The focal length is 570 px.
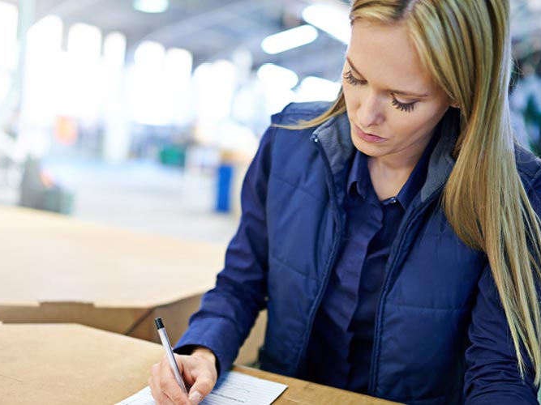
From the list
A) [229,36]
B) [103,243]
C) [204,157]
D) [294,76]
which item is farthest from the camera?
[294,76]

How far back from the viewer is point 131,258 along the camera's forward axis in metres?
1.64

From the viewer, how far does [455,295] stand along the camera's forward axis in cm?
88

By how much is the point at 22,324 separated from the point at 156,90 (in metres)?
13.2

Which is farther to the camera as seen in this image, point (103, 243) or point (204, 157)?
point (204, 157)

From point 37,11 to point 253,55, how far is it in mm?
6233

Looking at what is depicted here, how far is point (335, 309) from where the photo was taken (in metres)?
0.96

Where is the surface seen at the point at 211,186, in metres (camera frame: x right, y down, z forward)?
(-0.96, -0.26, 9.31)

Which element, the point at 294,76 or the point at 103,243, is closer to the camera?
the point at 103,243

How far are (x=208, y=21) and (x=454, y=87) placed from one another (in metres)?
11.4

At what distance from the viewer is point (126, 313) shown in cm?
112

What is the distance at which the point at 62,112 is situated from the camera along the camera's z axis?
12.0m

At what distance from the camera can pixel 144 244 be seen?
1872mm

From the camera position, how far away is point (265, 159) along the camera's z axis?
102 cm

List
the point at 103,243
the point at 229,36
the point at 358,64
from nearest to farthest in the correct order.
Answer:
the point at 358,64 → the point at 103,243 → the point at 229,36

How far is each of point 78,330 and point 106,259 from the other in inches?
24.1

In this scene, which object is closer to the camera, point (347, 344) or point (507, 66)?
point (507, 66)

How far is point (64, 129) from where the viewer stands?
1212 cm

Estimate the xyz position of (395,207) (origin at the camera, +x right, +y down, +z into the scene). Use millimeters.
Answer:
(204, 9, 928)

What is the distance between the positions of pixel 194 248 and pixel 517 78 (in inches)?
44.3

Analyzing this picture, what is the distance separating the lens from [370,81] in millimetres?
769

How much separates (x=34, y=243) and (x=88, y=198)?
16.8 feet

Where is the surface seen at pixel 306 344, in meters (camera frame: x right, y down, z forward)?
(0.06, 0.24, 0.96)
